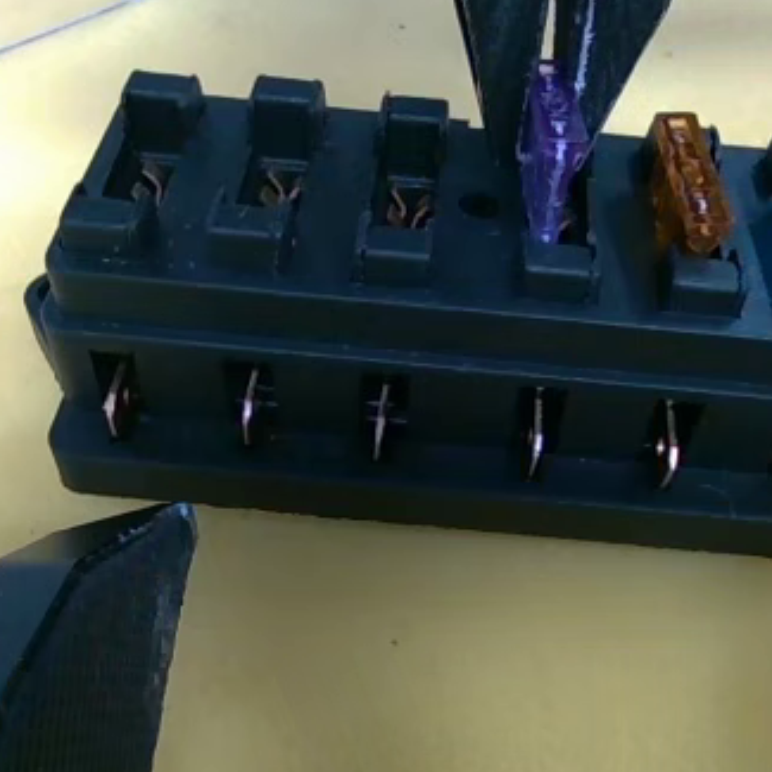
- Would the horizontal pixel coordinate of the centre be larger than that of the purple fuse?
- No
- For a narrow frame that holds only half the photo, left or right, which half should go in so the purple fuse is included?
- Right
